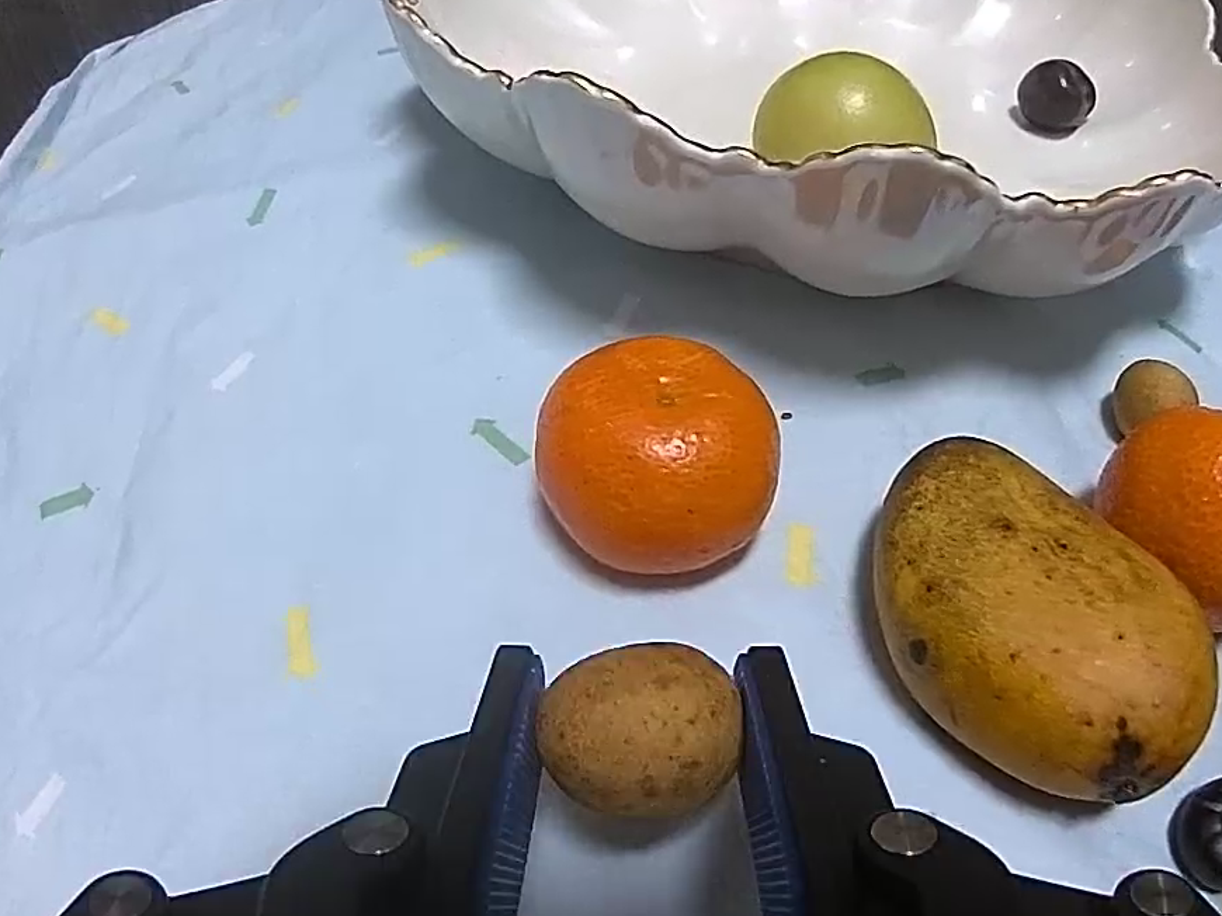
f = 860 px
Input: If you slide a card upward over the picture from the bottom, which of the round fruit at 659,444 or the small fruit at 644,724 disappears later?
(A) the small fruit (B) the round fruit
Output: B
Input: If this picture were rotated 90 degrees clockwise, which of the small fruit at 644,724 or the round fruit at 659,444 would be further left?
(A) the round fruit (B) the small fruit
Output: B
